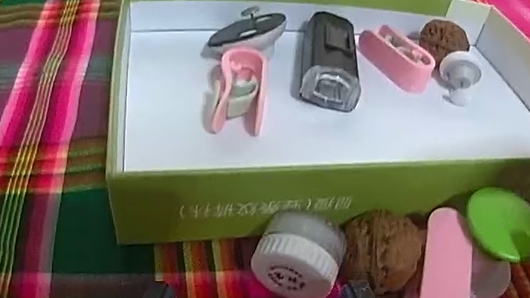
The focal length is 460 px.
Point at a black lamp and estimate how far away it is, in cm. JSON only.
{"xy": [328, 69], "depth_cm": 20.5}
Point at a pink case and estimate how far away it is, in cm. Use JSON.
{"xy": [440, 284], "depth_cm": 13.4}
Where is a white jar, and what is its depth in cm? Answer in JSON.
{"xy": [299, 258], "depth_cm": 13.2}
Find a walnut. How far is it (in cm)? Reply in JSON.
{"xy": [382, 256], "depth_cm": 14.1}
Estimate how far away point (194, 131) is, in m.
0.19
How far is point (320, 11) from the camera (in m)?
0.25
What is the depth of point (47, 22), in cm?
24.8
